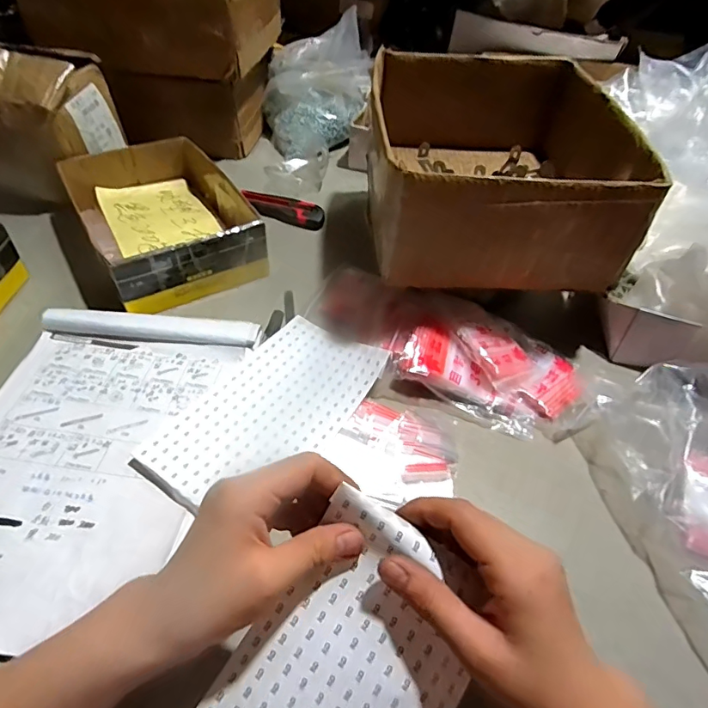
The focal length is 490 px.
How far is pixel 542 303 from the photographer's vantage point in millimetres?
604

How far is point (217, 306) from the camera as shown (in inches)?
22.00

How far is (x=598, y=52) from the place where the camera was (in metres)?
0.781

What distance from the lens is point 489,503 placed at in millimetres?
411

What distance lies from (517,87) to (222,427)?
1.812ft

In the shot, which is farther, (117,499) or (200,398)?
(200,398)

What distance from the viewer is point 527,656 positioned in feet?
0.800

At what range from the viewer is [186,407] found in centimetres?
44.9

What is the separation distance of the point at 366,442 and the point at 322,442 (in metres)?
0.039

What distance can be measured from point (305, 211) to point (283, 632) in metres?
0.522

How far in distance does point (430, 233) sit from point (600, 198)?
14.3cm

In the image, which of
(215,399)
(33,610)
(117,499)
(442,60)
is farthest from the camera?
(442,60)

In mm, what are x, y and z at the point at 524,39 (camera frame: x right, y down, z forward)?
(276, -508, 790)

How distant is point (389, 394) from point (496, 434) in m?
0.107

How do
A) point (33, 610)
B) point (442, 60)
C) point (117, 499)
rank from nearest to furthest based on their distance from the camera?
1. point (33, 610)
2. point (117, 499)
3. point (442, 60)

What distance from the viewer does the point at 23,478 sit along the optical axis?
1.299 feet

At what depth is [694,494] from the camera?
16.15 inches

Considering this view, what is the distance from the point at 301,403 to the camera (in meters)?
0.461

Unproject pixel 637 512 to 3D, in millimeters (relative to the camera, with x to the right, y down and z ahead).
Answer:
(239, 134, 412)

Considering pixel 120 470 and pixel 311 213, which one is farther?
pixel 311 213

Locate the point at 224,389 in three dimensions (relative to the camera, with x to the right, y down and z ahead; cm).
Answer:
(-12.2, 3.4, 46.2)

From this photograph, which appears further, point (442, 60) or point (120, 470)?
point (442, 60)

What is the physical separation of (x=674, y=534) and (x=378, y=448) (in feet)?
0.816
